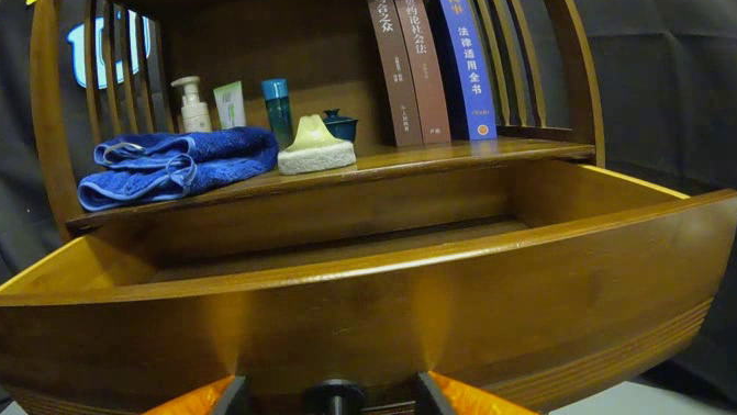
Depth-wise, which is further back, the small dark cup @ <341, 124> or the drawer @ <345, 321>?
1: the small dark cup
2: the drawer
1: the small dark cup

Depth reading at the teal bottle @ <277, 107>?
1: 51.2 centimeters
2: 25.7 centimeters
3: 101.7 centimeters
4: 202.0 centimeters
1: 51.2 centimeters

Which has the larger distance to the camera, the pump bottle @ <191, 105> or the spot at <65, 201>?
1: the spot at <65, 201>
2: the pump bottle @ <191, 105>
2: the pump bottle @ <191, 105>

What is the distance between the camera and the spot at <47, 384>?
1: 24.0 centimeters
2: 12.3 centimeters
2: 12.3 centimeters

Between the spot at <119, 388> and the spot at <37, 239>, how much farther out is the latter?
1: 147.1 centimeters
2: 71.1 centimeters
2: 71.1 centimeters

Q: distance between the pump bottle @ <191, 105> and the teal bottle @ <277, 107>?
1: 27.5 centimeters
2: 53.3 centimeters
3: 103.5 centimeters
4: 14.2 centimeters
4: 14.2 centimeters

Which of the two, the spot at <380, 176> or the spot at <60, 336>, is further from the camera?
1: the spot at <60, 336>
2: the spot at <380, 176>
2: the spot at <380, 176>

